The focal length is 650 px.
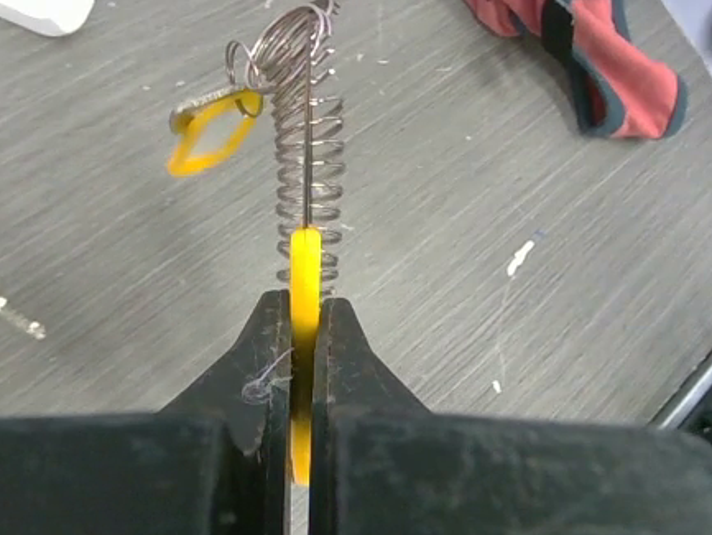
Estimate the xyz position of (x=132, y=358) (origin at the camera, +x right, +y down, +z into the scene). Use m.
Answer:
(-0.123, 0.050, 0.348)

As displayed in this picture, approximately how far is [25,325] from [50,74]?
0.474ft

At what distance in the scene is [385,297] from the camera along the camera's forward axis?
16.31 inches

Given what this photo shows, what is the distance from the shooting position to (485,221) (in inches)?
17.89

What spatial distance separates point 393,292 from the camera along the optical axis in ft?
1.37

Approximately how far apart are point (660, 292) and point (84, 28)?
44.6cm

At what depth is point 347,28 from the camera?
43.9cm

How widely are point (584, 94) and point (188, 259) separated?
1.066 ft

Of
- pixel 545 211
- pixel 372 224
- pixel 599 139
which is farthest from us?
pixel 599 139

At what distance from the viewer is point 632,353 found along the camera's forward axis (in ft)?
1.59

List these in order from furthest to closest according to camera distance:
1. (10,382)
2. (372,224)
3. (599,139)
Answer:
(599,139) → (372,224) → (10,382)

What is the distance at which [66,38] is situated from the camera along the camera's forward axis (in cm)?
36.2

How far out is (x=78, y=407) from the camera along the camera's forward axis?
33.3 centimetres

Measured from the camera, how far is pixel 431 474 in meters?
0.03

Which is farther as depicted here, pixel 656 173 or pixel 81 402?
pixel 656 173

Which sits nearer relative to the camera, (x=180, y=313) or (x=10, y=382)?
(x=10, y=382)

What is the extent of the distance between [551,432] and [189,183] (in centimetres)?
36.3

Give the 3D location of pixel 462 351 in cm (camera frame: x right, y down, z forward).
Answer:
(6.9, 5.4, 42.9)

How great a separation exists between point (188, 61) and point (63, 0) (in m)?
0.08

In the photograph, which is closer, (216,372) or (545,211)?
(216,372)

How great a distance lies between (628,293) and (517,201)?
0.369 ft

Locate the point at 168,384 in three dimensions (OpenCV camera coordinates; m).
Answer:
(-0.104, 0.065, 0.353)

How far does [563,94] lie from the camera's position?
1.653 ft
